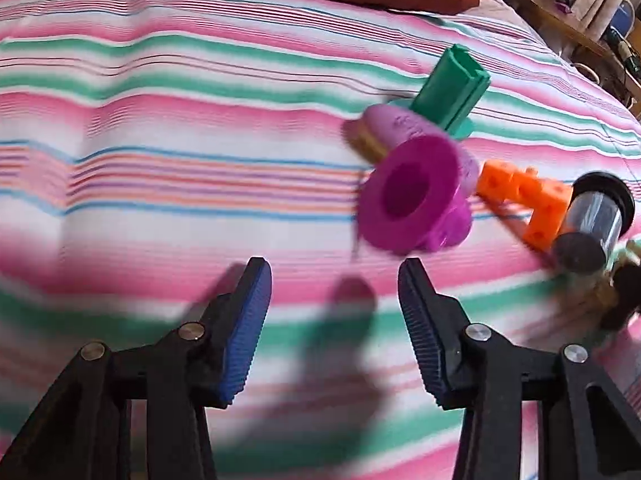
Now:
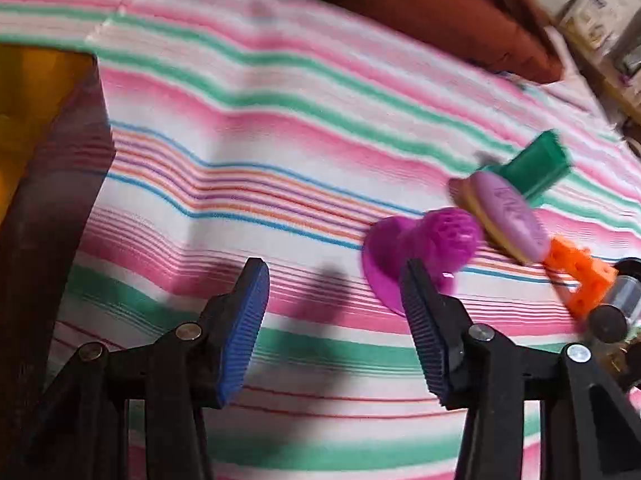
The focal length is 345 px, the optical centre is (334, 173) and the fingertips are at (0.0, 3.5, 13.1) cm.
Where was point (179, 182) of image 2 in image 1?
[50, 184]
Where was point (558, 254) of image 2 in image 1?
[496, 181]
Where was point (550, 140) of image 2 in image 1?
[454, 56]
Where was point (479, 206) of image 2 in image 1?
[378, 142]
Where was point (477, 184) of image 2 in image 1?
[371, 119]
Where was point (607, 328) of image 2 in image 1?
[579, 257]
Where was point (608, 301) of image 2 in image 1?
[573, 226]
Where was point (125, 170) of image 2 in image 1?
[2, 183]
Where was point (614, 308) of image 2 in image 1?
[583, 233]
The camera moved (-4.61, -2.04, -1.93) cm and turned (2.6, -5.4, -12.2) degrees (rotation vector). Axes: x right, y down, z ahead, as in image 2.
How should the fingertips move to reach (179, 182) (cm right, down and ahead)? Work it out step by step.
Match in image 1: (50, 184)
Lens distortion: too large to triangulate
Estimated depth ≈ 15.1 cm
Right of the camera ≈ -7.3 cm
Down from the camera ≈ 0.4 cm
Offset = (right, down, depth) - fingertips = (-7.3, 0.4, 15.1) - (0.0, 3.5, 13.1) = (-7.3, -3.1, 2.0) cm
Would closing now pinch that exact spot? no
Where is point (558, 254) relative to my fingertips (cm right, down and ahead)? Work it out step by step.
Match in image 1: (496, 181)
Lens distortion: too large to triangulate
Estimated depth ≈ 19.9 cm
Right of the camera ≈ 15.6 cm
Down from the camera ≈ 5.6 cm
Offset = (right, down, depth) - fingertips = (15.6, 5.6, 19.9) - (0.0, 3.5, 13.1) = (15.6, 2.1, 6.8) cm
Would closing now pinch that exact spot? no
